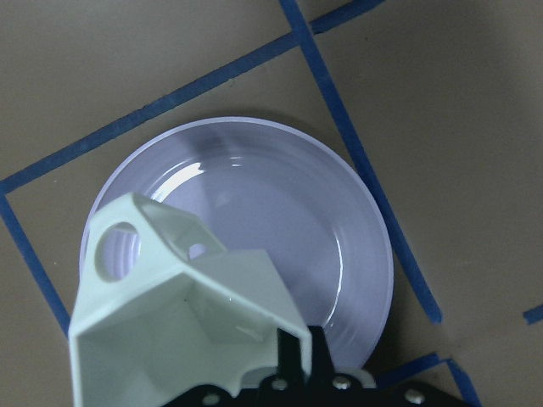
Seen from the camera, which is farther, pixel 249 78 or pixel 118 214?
pixel 249 78

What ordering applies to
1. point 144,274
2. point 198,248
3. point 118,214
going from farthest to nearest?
point 198,248 > point 118,214 > point 144,274

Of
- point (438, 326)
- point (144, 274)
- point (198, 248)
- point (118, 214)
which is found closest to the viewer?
point (144, 274)

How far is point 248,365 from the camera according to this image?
0.190 meters

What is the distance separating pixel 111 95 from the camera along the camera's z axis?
10.67 inches

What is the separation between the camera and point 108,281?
17.7cm

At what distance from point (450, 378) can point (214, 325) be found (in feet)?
0.617

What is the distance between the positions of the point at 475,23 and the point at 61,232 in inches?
12.61

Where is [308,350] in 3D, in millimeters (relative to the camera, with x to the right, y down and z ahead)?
(12, 50, 135)

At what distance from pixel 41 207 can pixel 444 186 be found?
0.284m

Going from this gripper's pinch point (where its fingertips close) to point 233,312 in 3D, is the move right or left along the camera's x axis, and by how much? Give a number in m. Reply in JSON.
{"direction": "left", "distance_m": 0.032}

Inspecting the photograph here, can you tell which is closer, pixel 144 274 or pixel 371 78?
pixel 144 274

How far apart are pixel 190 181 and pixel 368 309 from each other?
0.491ft

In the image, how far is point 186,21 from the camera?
0.867ft

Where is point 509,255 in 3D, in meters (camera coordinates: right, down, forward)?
(0.164, 0.035, 0.273)

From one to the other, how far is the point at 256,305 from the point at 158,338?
0.065m

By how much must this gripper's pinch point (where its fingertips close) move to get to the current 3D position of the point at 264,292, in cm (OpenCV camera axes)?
(-1.6, -2.0, 0.7)

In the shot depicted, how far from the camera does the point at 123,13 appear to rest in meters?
0.265

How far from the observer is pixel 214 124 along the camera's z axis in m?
0.259

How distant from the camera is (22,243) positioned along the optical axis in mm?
285

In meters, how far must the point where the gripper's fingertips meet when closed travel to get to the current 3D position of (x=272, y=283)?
0.032

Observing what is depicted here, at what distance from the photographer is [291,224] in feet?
0.892

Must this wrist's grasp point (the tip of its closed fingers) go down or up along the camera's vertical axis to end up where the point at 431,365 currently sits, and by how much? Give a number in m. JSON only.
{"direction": "down", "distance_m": 0.058}

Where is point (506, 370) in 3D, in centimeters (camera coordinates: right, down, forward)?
(16.7, 11.9, 28.1)

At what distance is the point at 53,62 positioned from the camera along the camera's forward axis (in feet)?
0.887

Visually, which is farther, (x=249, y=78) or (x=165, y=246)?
(x=249, y=78)

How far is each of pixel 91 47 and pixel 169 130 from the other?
0.265 feet
